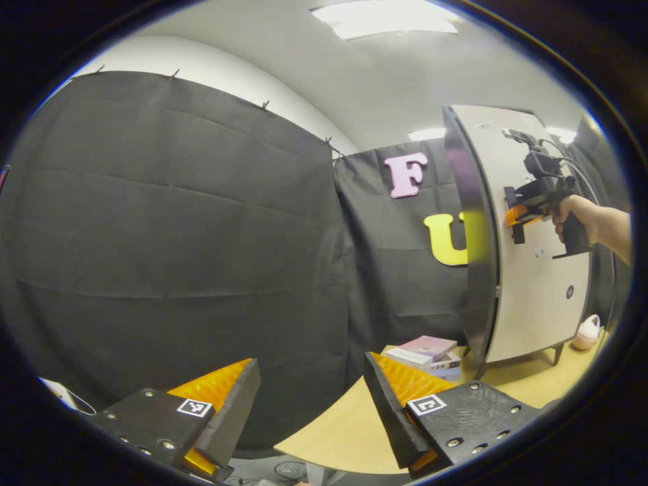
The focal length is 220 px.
[request] what is distance of point (274, 123) to the camera
a) 62.2 cm
b) 103.7 cm
[reply] b
[request] Give me the direct distance from point (445, 176) to point (354, 142).
a) 476.8 cm
b) 234.5 cm
[reply] b
[request] the camera and point (445, 176) less than 300 cm apart?
a) Yes
b) No
[reply] a
[request] Camera-to-point (354, 142) range?
a) 1436.6 cm
b) 304.9 cm
c) 661.8 cm
d) 140.5 cm
[reply] b
